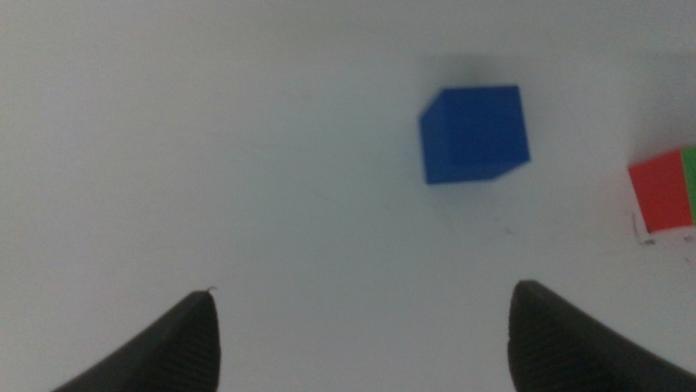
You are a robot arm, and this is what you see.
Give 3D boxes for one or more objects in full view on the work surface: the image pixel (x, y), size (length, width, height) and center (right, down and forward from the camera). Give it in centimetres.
blue cube: [476, 133], [5.5, 5.5, 5.2], [8.0, -3.6, 33.0] cm

